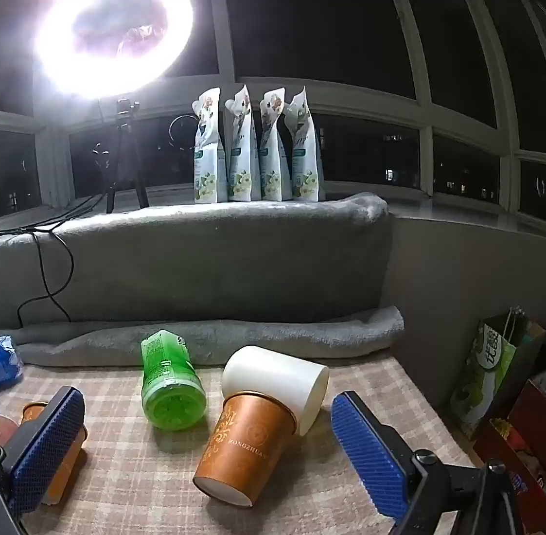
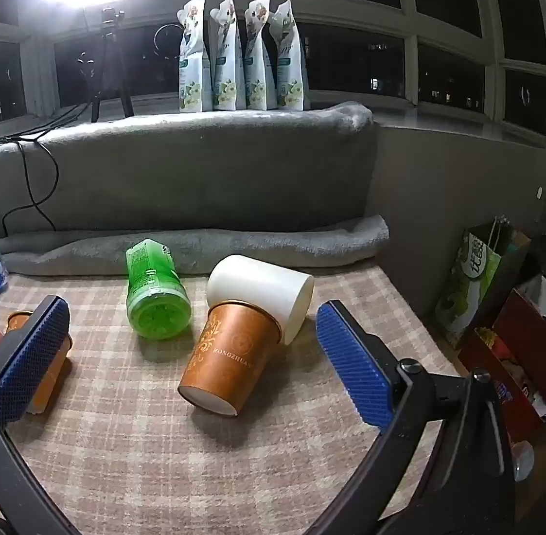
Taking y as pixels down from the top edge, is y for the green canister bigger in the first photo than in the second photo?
Yes
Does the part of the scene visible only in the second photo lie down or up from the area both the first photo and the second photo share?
Down
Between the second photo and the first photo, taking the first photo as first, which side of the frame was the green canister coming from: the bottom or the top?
The bottom
